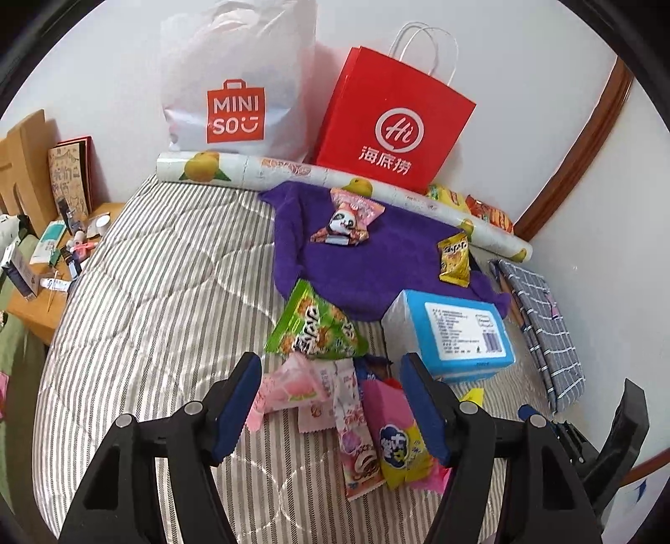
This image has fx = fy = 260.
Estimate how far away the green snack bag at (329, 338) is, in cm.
22.5
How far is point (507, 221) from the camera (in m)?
0.588
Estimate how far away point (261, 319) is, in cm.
25.1
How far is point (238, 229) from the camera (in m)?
0.317
